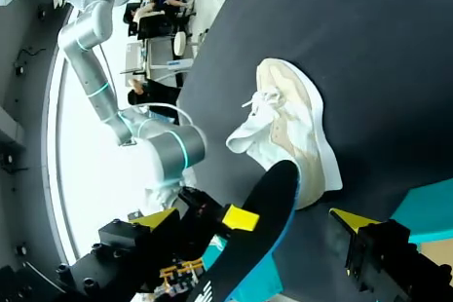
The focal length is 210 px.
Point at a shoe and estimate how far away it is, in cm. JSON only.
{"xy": [283, 127], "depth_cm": 30.9}
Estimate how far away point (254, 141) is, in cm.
34.4
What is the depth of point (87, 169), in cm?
238.1
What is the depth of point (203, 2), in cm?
269.2
